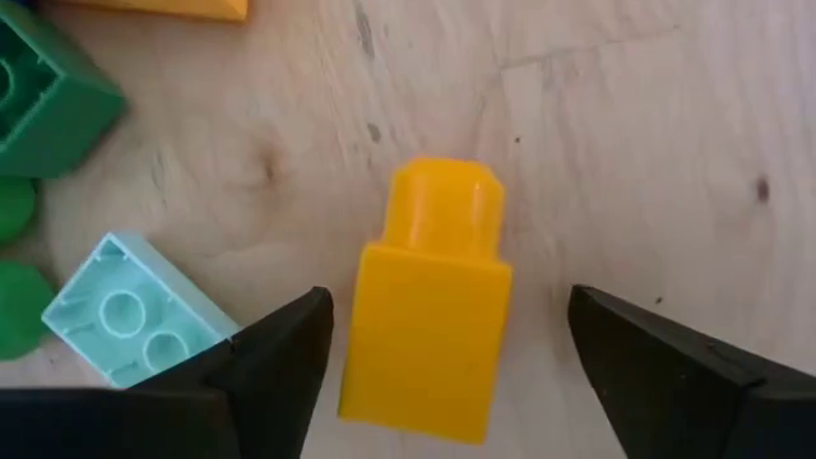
From the end effector fingertips to the pale teal block at (128, 314) it is 3.6 in.
Measured at the fingertips, my distance to the small yellow block at (431, 319) is 1.1 in.
